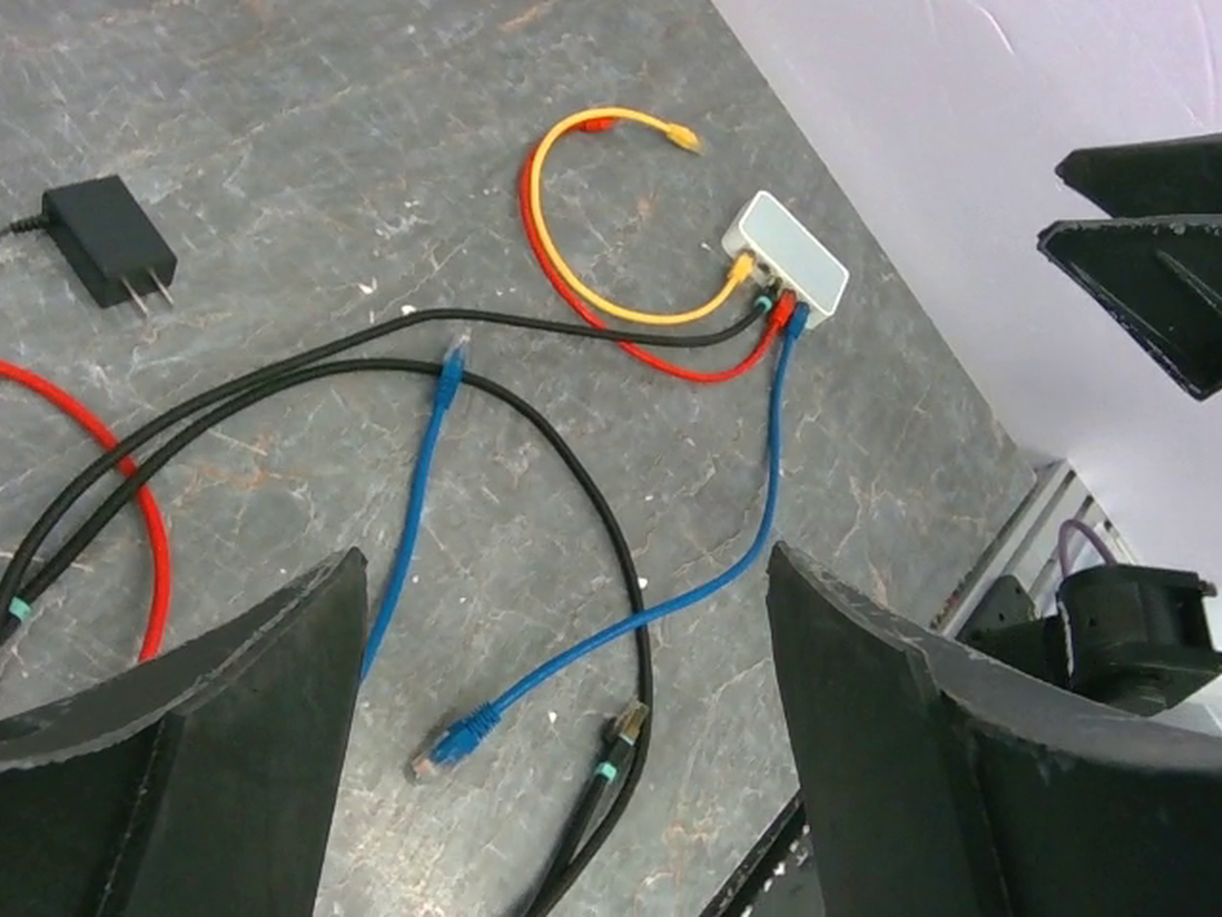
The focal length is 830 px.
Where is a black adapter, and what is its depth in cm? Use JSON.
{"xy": [109, 239], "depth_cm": 36.3}
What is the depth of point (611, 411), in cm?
51.7
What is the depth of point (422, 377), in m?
0.45
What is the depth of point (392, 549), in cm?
40.5
